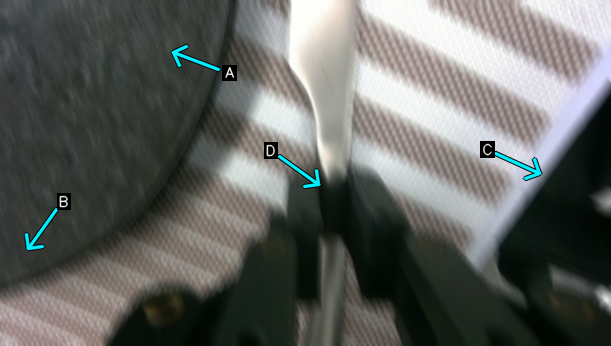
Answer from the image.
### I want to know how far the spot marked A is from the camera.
94 millimeters.

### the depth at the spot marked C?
114 millimeters.

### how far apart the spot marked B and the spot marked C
184 millimeters.

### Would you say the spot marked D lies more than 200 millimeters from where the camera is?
Nope.

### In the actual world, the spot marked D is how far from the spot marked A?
60 millimeters.

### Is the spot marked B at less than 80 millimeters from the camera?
Nope.

